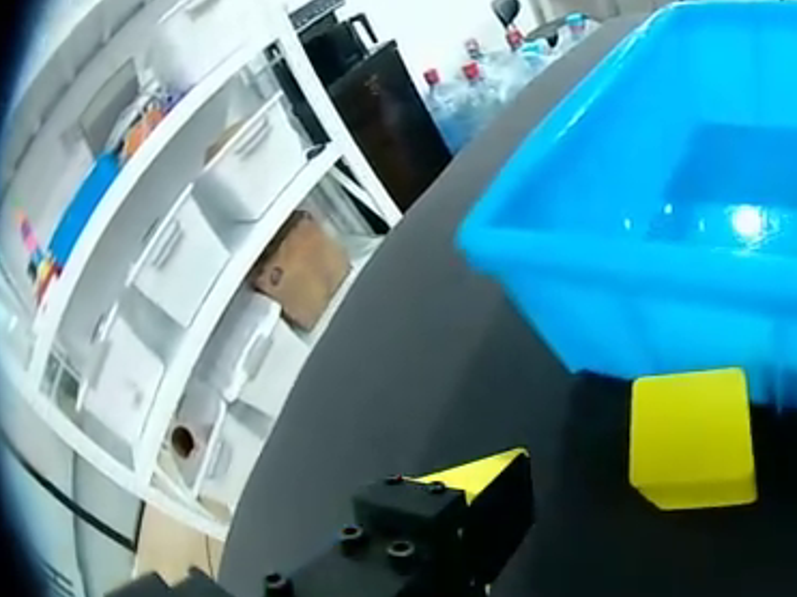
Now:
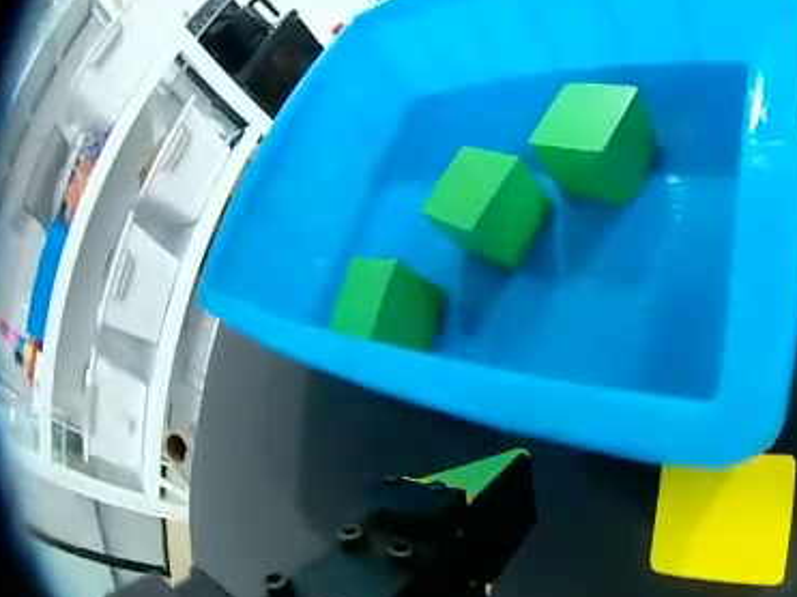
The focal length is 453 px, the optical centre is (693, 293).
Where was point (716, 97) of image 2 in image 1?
out of view
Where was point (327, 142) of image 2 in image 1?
[641, 125]
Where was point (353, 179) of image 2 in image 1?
[652, 183]
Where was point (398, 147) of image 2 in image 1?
[693, 167]
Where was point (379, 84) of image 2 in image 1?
[681, 90]
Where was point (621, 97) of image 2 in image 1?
out of view
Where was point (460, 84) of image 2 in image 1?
[765, 122]
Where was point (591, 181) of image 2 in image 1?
out of view
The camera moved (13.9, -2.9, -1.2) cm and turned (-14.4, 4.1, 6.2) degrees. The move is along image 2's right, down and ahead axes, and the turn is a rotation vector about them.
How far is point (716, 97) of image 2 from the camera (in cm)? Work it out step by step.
In image 1: out of view, so can't triangulate
Depth by eye ~ 17.0 cm
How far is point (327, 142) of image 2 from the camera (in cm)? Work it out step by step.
In image 1: (641, 125)
Lens distortion: too large to triangulate
Depth by eye ~ 15.9 cm
